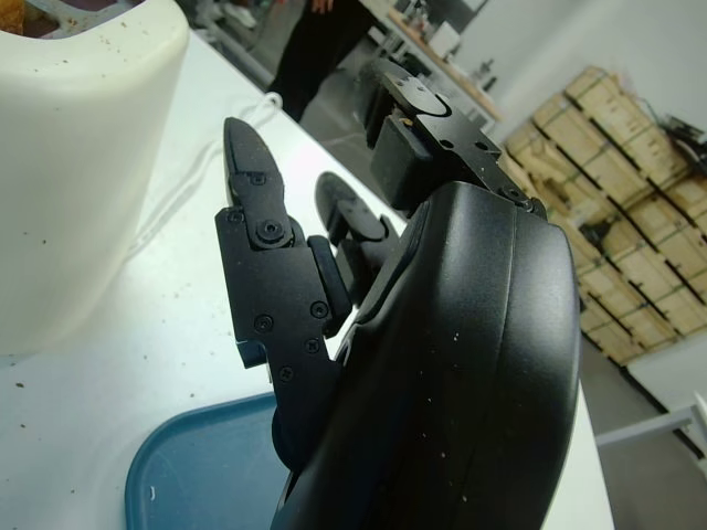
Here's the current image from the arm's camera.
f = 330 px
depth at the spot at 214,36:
2.166 metres
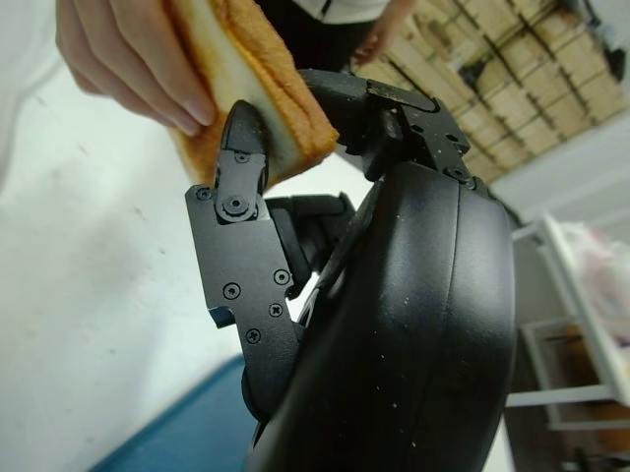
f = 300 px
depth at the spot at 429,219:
0.065 metres
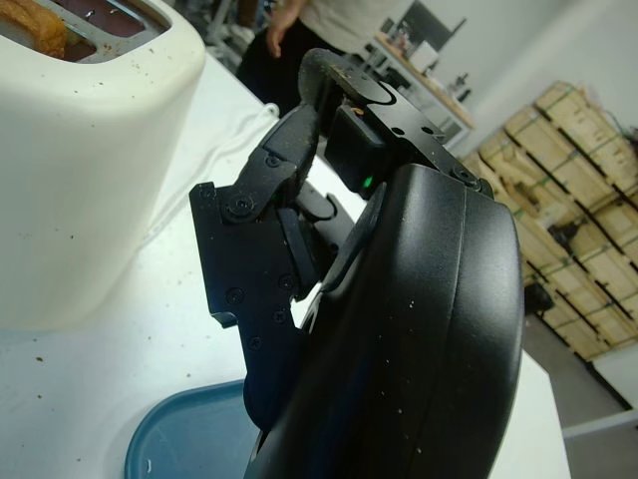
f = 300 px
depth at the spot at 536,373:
0.466 metres
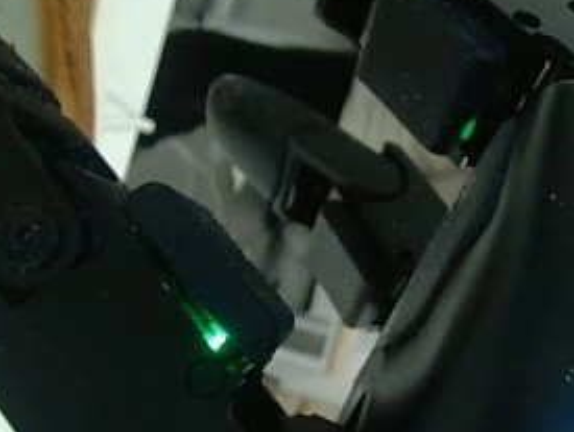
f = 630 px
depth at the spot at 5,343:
0.072 metres
